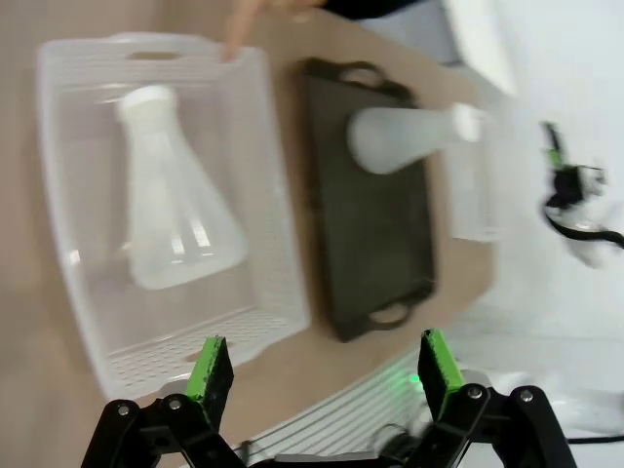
Q1. What's the front-to-back distance from the spot at pixel x=323, y=129 to the spot at pixel x=586, y=329, relative to the camera? No need to be exact. Say it as you would aloud.
A1. seventy-eight centimetres

